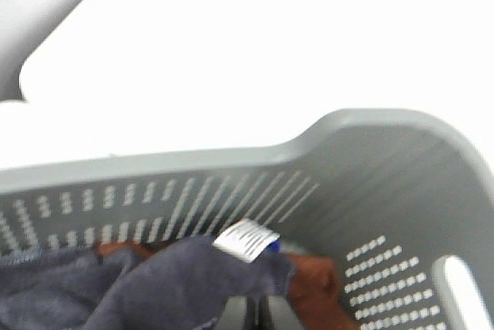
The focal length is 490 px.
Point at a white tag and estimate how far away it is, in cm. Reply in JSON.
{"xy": [245, 239], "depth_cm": 30.2}
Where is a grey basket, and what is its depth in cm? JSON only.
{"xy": [381, 191], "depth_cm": 30.4}
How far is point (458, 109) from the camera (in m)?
0.533
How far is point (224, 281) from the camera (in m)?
0.305
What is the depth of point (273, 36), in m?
0.492
